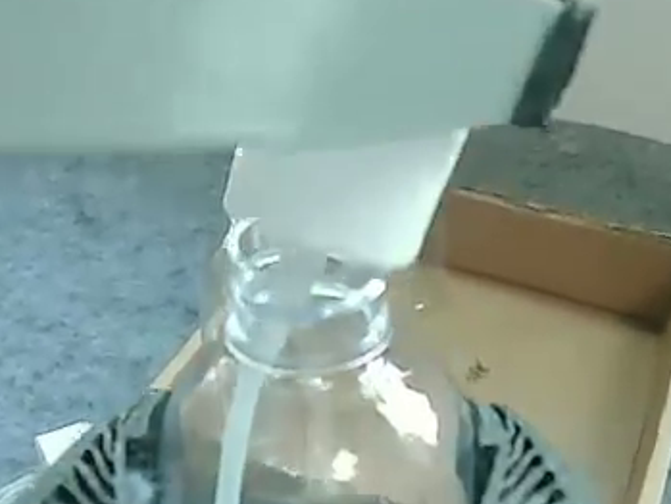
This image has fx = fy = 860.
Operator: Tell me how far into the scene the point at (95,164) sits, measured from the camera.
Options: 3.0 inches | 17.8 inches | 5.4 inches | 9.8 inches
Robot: 17.8 inches
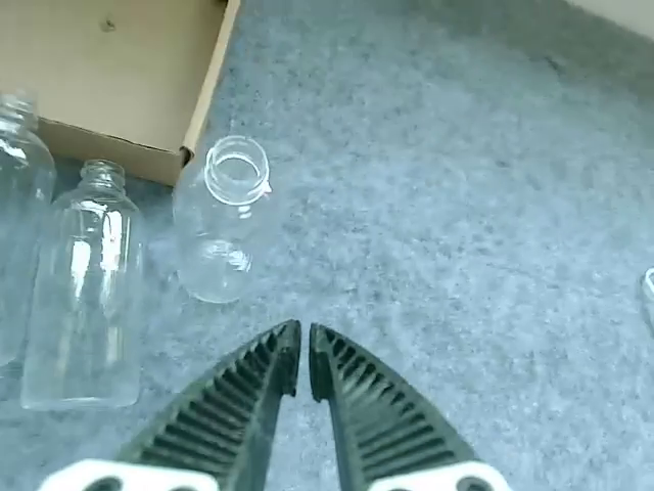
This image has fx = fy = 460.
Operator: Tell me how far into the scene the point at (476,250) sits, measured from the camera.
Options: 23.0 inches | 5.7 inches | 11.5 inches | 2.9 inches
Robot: 11.5 inches
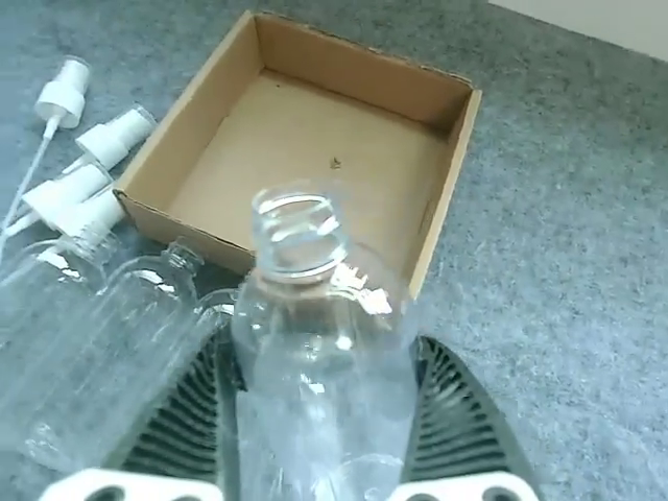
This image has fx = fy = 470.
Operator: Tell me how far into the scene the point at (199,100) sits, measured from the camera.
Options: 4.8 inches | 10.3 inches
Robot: 10.3 inches
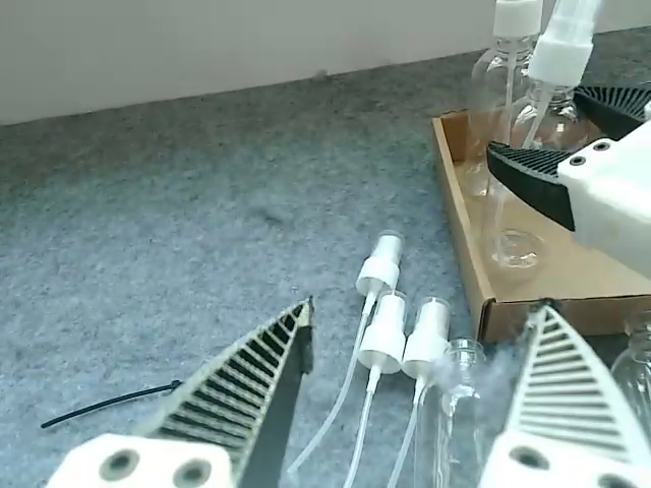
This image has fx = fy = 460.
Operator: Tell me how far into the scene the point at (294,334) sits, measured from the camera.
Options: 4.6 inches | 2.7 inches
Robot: 4.6 inches
